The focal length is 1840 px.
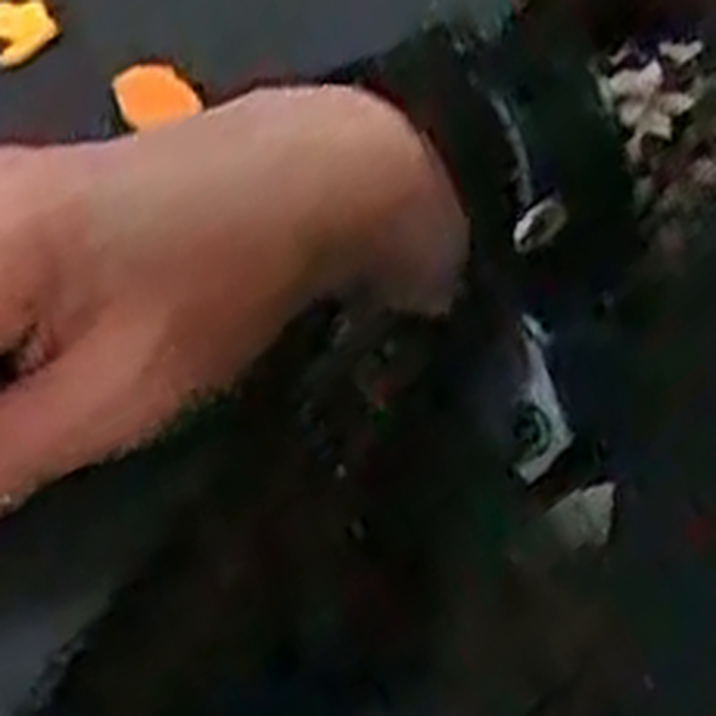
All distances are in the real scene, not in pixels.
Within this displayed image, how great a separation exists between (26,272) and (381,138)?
0.310 feet

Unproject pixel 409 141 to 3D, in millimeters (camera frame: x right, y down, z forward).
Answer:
(11, -46, 400)

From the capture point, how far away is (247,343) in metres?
0.36

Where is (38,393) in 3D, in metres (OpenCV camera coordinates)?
(-0.060, 0.007, 0.343)

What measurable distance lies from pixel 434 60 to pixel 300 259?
73 millimetres

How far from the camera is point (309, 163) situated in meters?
0.38

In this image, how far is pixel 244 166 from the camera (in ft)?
1.23

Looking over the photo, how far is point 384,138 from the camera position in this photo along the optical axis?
396 mm

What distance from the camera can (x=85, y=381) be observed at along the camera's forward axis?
343 millimetres

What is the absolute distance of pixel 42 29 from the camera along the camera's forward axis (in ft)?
1.55

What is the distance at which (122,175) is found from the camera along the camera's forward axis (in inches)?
13.96

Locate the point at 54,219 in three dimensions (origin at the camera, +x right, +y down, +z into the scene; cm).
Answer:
(-5.6, -2.6, 33.8)

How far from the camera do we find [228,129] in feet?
1.25

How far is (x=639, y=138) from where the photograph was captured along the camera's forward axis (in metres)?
0.42
